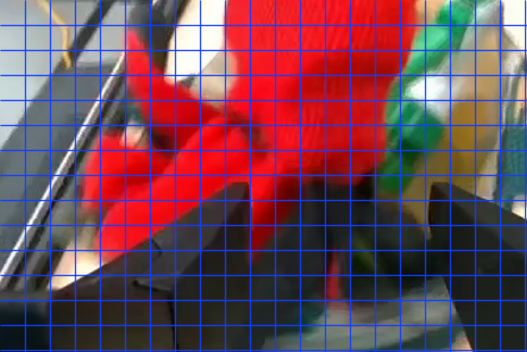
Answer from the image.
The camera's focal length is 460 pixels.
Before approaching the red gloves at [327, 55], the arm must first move 0.00 meters left and 0.03 meters up.
